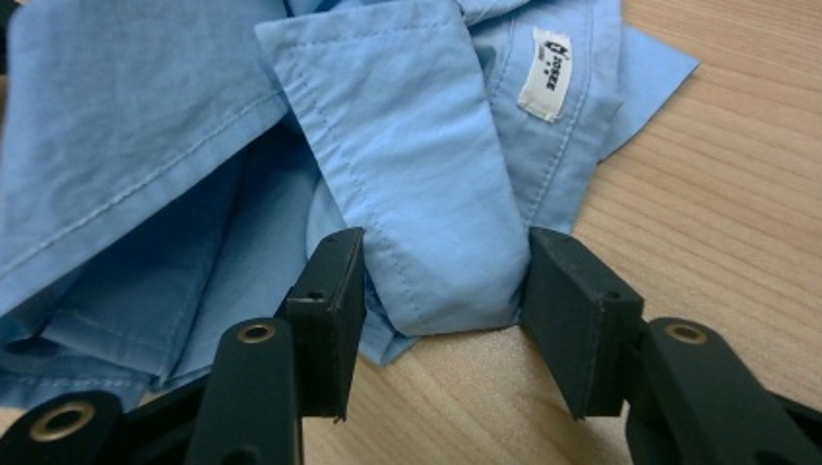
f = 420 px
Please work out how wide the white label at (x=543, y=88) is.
roughly 0.012 m
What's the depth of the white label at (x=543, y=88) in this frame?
About 0.126 m.
